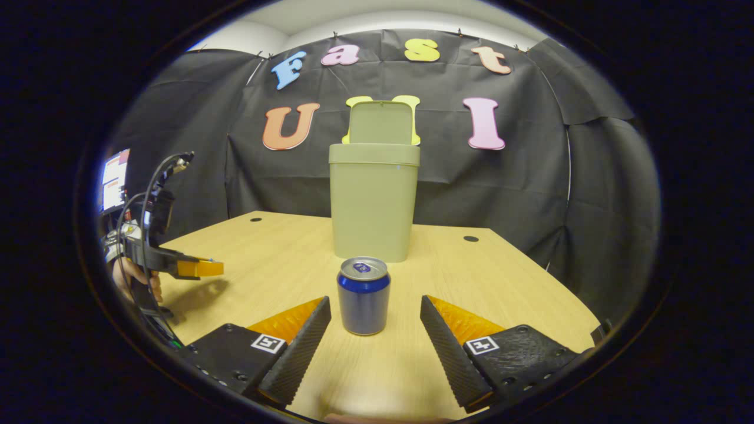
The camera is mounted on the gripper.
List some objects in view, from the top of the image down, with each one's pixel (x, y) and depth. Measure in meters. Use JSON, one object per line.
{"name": "colorful letter cutout", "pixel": [411, 100], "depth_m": 0.681}
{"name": "colorful letter cutout", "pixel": [485, 136], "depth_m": 0.615}
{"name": "colorful letter cutout", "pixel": [272, 138], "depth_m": 0.747}
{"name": "green trash bin", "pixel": [373, 186], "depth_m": 0.380}
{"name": "blue soda can", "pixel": [363, 282], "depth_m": 0.185}

